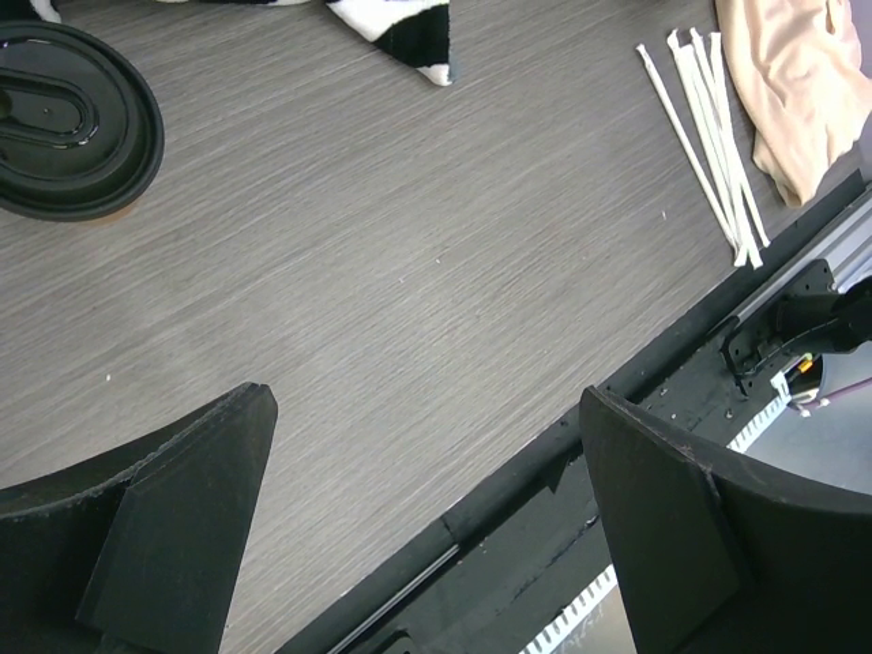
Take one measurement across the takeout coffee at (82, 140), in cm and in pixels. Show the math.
Physical span ≈ 8.4 cm
Edge pixels: (82, 32), (82, 220)
Apparent span = 220 − 32 = 188 px
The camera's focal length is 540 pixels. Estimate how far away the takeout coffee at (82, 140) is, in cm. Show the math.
Distance from the camera = focal length × physical span ÷ apparent span = 540 × 8.4 ÷ 188 = 24.1 cm
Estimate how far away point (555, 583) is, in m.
0.462
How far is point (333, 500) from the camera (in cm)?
38.4
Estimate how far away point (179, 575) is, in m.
0.094
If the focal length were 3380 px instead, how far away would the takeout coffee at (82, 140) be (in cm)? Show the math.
Distance from the camera = focal length × physical span ÷ apparent span = 3380 × 8.4 ÷ 188 = 151.0 cm
